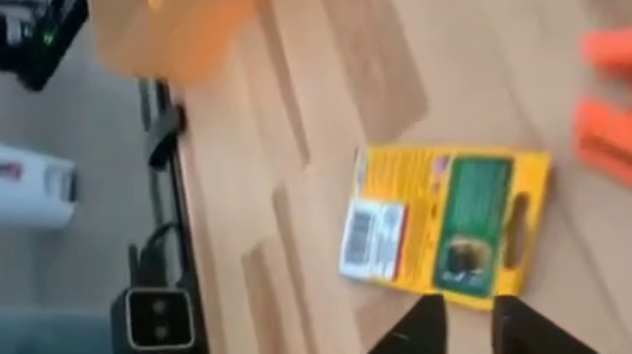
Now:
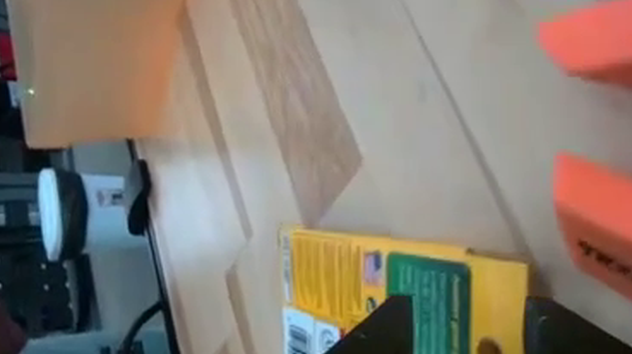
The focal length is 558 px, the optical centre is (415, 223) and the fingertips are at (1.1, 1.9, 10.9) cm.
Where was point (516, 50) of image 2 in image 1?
[551, 53]
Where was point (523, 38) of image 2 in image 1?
[556, 47]
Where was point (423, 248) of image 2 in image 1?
[482, 149]
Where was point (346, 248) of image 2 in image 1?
[421, 154]
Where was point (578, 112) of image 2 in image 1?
[588, 84]
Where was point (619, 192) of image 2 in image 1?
[609, 112]
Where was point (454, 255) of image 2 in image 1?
[504, 151]
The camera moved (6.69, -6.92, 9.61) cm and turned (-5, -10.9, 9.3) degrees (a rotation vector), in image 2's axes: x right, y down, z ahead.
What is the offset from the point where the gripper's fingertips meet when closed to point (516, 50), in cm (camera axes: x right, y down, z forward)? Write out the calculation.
Same point in image 1: (551, 53)
Lens distortion: small
With the camera's turn undone = (551, 53) rotated by (5, 10.9, -9.3) degrees = (639, -46)
Disparity in x = 639 - 516 = 123 px
Pixels from centre = 639 - 415 = 224 px
Depth = (focal length · move right - pixels from centre · move ahead) / disparity = (558 · 6.69 - 224 · 9.61) / 123 = (3733.02 - 2152.64) / 123 = 1580.38 / 123 = 12.8 cm
Right of the camera = (x - centre x) · depth / focal length = (516 - 415) · 12.8 / 558 = 2.3 cm
Down from the camera = (y - centre y) · depth / focal length = (50 - 223) · 12.8 / 558 = -4.0 cm
From the fingertips = (right, down, depth) - fingertips = (2.3, -4.0, 12.8) - (1.1, 1.9, 10.9) = (1.2, -5.9, 1.9) cm
Between the fingers? no
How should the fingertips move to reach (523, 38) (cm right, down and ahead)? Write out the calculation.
Same point in image 1: (556, 47)
Lens distortion: small
With the camera's turn undone = (556, 47) rotated by (5, 10.9, -9.3) degrees = (644, -54)
Disparity in x = 644 - 523 = 121 px
Pixels from centre = 644 - 415 = 229 px
Depth = (focal length · move right - pixels from centre · move ahead) / disparity = (558 · 6.69 - 229 · 9.61) / 121 = (3733.02 - 2200.69) / 121 = 1532.33 / 121 = 12.7 cm
Right of the camera = (x - centre x) · depth / focal length = (523 - 415) · 12.7 / 558 = 2.5 cm
Down from the camera = (y - centre y) · depth / focal length = (38 - 223) · 12.7 / 558 = -4.2 cm
From the fingertips = (right, down, depth) - fingertips = (2.5, -4.2, 12.7) - (1.1, 1.9, 10.9) = (1.4, -6.1, 1.8) cm
Between the fingers? no
